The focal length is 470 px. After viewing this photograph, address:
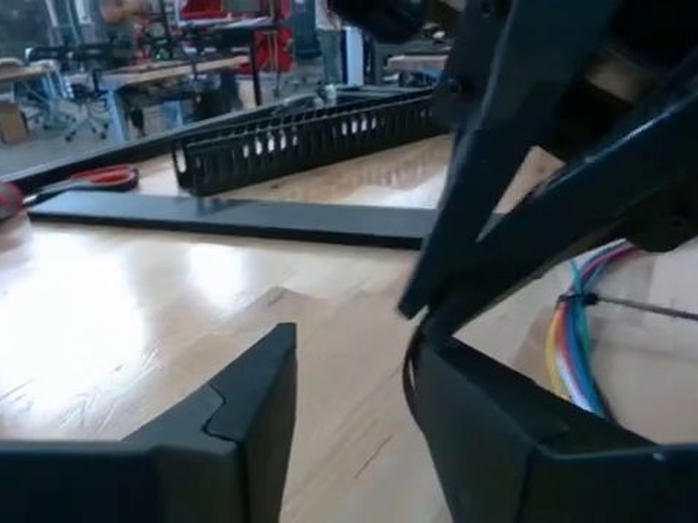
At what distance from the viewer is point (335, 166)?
477 millimetres

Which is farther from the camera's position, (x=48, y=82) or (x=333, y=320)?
(x=48, y=82)

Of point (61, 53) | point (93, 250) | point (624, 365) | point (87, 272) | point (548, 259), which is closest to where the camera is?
point (548, 259)

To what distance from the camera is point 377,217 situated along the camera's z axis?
334mm

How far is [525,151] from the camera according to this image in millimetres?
92

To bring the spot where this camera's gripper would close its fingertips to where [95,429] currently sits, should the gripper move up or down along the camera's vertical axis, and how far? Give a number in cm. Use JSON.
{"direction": "down", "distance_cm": 4.5}

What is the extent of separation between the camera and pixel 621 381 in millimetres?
197

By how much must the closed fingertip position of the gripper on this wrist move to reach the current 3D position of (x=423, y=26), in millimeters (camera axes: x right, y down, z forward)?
(24, -97, 48)

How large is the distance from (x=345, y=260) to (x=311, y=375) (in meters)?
0.11

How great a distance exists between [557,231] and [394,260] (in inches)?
8.16

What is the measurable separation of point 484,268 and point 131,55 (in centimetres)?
414.5

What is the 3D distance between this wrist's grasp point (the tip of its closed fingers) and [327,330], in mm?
120

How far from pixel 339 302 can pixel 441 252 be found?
0.17 metres

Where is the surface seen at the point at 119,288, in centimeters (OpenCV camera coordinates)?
(-13.6, 1.6, 26.9)

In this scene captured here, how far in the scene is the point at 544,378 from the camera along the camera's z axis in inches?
7.81

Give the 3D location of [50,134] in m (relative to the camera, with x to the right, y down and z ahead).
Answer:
(-2.632, -1.125, 3.918)

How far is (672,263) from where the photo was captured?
0.28 metres

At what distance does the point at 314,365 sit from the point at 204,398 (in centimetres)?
14.2

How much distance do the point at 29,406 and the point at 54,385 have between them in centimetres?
1.3

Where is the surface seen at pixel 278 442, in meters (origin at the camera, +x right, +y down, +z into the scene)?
(-0.012, 0.032, 0.081)

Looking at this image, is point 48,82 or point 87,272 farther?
point 48,82

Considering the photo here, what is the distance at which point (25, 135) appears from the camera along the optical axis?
3859mm

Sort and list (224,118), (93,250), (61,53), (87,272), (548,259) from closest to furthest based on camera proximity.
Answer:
(548,259), (87,272), (93,250), (224,118), (61,53)

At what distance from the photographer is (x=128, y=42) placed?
3471 millimetres

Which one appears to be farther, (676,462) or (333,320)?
(333,320)

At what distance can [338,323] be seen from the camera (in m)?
0.23

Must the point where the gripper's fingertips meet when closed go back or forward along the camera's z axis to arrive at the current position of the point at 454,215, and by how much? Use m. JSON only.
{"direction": "back", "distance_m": 0.022}
